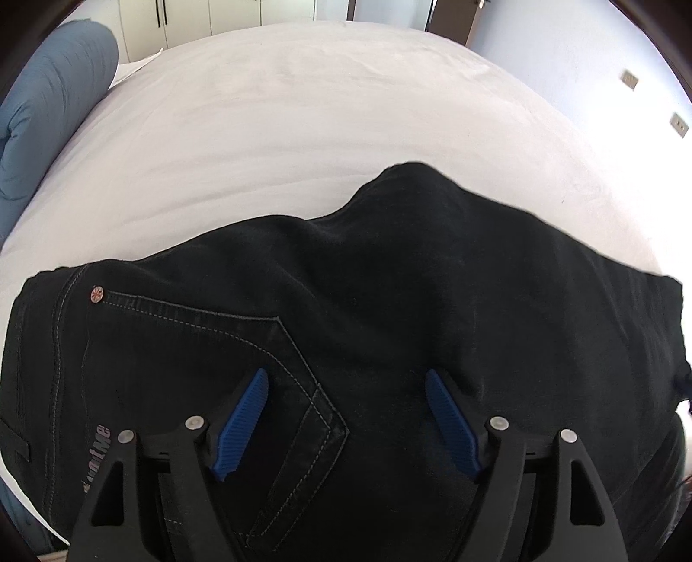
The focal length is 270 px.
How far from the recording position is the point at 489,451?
0.215 ft

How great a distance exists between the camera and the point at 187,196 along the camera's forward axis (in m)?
0.205

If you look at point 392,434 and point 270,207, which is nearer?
point 392,434

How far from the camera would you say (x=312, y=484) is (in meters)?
0.110

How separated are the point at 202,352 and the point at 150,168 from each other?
247 mm

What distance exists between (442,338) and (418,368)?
2.0 centimetres

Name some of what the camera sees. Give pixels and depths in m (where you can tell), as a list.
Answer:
- black pants (389, 281): 0.145 m
- white bed (303, 130)

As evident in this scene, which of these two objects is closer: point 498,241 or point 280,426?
point 280,426

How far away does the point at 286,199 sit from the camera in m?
0.203

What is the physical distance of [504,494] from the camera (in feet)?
0.142

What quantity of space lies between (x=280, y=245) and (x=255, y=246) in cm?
1.5

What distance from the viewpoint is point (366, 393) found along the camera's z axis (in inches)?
5.13

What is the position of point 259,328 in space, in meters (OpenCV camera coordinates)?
(-0.046, 0.017, 0.138)

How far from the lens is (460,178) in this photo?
0.218 m

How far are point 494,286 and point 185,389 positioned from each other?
0.671 feet

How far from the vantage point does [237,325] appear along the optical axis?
137 mm

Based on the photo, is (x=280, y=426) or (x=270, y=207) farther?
(x=270, y=207)

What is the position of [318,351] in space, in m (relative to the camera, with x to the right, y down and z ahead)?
(-0.014, 0.028, 0.137)
